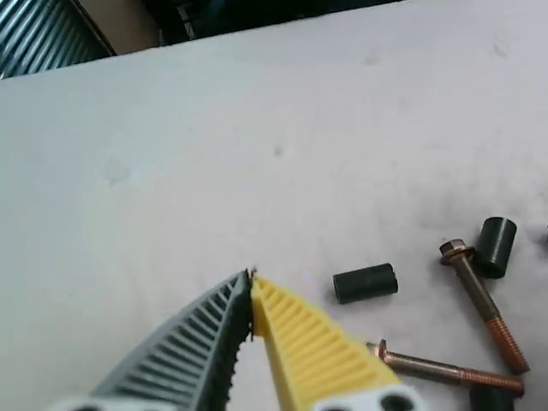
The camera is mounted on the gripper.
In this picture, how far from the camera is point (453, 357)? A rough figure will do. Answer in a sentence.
Looking through the camera, point (453, 357) is about 20 centimetres away.
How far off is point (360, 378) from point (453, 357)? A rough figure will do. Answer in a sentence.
The segment joining point (453, 357) and point (360, 378) has a length of 14 centimetres.
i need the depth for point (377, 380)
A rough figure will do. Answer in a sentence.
The distance from the camera to point (377, 380) is 9 centimetres.
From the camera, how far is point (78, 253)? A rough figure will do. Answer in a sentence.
The distance from the camera to point (78, 253) is 31 centimetres.
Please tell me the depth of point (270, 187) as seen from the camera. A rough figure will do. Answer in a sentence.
From the viewpoint of this photo, point (270, 187) is 30 centimetres away.
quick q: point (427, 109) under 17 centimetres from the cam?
No
